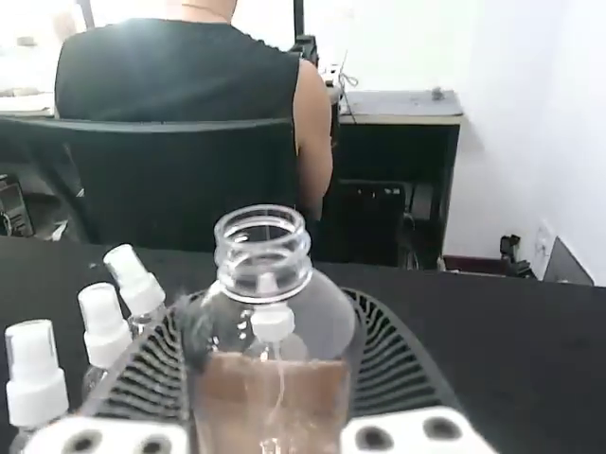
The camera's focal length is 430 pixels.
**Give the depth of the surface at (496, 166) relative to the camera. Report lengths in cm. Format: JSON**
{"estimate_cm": 173}

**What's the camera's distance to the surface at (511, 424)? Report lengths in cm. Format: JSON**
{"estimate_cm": 30}

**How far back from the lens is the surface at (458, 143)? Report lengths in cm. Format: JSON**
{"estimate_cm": 176}

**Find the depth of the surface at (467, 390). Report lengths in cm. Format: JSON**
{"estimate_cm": 33}

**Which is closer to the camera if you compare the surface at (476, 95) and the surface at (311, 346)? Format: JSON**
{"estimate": "surface at (311, 346)"}

